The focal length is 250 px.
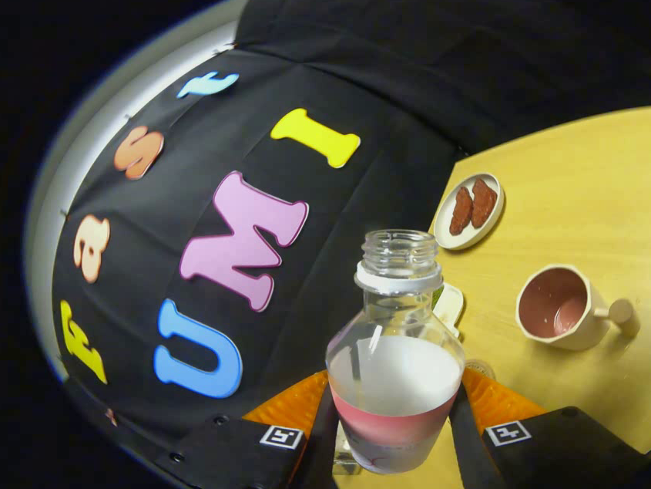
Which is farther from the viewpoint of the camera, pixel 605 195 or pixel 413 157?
pixel 413 157

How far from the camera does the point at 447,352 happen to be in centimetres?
8.3

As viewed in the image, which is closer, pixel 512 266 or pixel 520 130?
pixel 512 266

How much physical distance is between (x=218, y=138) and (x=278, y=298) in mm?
634

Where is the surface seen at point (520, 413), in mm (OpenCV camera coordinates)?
(72, 79, 55)

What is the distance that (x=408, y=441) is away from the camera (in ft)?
0.267

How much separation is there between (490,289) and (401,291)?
1.150ft

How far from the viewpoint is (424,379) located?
7.7 cm

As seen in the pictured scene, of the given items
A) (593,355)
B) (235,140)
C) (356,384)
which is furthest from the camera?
(235,140)

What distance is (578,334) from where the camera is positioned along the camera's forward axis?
0.381 feet

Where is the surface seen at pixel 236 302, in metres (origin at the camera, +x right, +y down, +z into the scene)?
(-0.255, 0.173, 0.658)

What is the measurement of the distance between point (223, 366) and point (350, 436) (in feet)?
2.188

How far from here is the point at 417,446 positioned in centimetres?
8.6

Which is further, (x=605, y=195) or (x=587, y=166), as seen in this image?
(x=587, y=166)

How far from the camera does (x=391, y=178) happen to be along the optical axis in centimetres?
78.6

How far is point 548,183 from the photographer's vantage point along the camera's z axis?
0.994 ft

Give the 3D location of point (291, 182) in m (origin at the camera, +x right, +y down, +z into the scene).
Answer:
(-0.110, -0.211, 0.738)

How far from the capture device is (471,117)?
0.730m

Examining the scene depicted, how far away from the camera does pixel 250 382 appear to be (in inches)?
24.12

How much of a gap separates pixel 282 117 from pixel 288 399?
3.000ft

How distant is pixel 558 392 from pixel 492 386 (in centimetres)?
19.4

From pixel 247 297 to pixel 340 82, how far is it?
0.978 m

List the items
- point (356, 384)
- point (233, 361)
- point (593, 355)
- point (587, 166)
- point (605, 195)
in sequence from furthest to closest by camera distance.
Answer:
point (233, 361) → point (587, 166) → point (605, 195) → point (593, 355) → point (356, 384)
